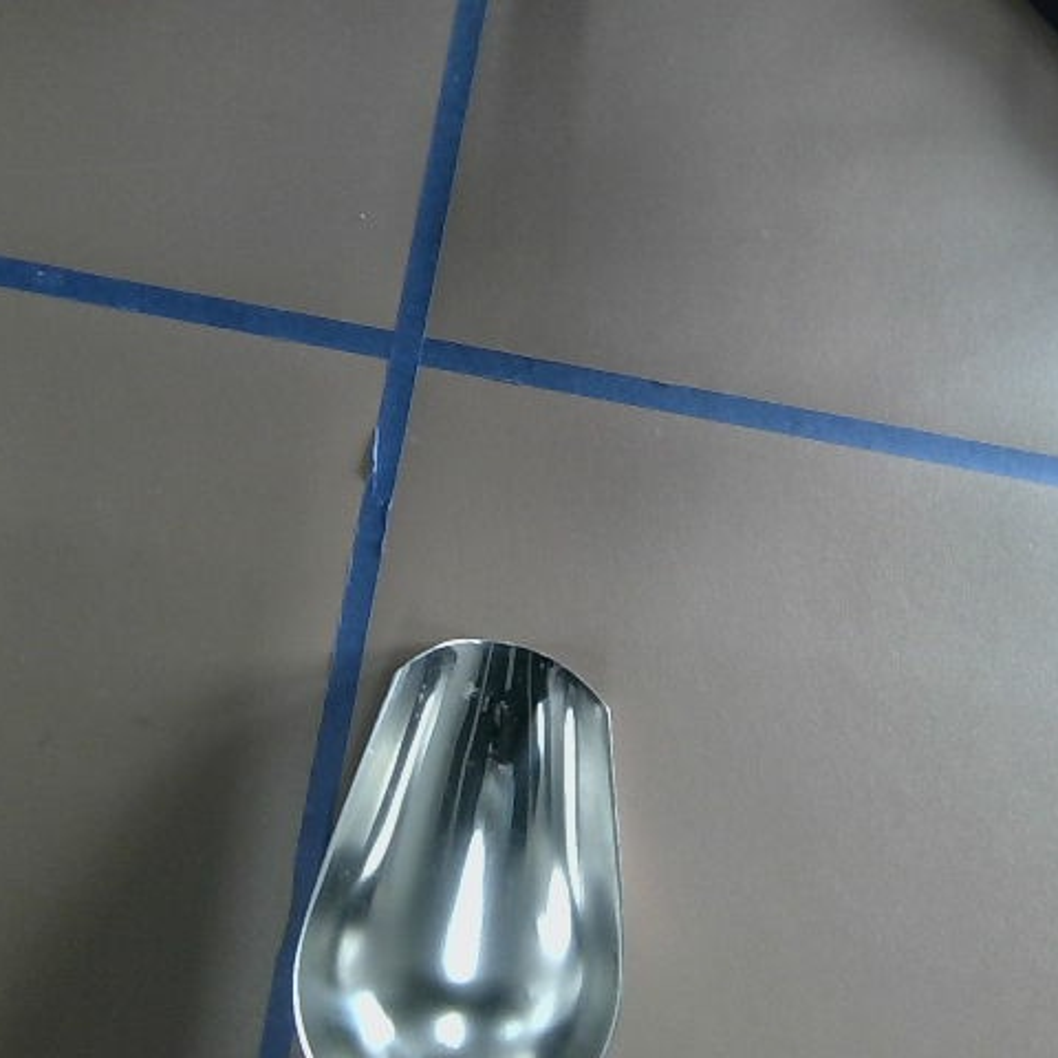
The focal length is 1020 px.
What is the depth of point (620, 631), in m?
0.35
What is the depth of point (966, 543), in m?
0.36
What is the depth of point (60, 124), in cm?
34.2
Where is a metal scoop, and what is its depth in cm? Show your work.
Location: (461, 935)
Edges: (329, 849), (616, 849)
Apparent size = 616 - 329 = 287 px
Real size ≈ 9.2 cm
Depth = focal length · real size / apparent size = 1020 · 9.2 / 287 = 32.7 cm
